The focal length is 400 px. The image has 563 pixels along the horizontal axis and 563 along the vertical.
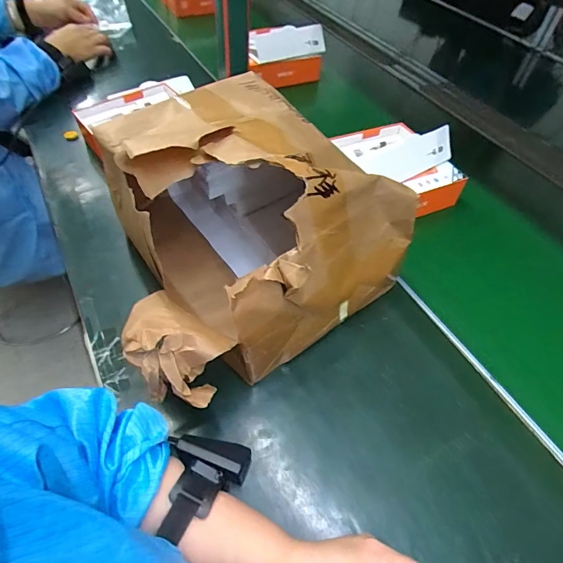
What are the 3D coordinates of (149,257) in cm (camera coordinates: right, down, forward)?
(-15.5, -2.8, 46.7)

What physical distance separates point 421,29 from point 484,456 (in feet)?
5.463

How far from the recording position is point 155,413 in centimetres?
36.9

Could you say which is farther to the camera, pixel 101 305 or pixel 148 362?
pixel 101 305

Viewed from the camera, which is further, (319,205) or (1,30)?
(1,30)

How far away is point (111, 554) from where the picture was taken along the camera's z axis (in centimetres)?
22.6

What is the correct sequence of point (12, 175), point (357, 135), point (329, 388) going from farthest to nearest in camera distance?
point (12, 175) > point (357, 135) > point (329, 388)

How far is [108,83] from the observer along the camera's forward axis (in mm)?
815

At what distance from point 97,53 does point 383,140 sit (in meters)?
0.625

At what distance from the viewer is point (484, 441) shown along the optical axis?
418 mm

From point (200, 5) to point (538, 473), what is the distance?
121.9 centimetres

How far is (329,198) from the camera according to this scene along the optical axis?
38.5 centimetres

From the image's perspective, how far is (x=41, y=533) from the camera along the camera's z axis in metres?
0.204

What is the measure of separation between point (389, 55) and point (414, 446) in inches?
38.57

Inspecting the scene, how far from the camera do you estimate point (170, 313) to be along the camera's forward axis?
40.3cm

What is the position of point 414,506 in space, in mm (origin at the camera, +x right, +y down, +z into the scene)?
(129, 219, 388)

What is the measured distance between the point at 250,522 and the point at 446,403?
9.89 inches

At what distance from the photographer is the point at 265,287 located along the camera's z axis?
14.71 inches

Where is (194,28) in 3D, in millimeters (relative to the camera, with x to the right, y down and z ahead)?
(-246, -719, 1130)

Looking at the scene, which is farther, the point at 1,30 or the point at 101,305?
the point at 1,30

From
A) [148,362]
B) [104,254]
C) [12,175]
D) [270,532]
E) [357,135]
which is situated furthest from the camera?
[12,175]

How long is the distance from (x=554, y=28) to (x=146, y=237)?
4.123 ft

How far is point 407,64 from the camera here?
3.309 feet
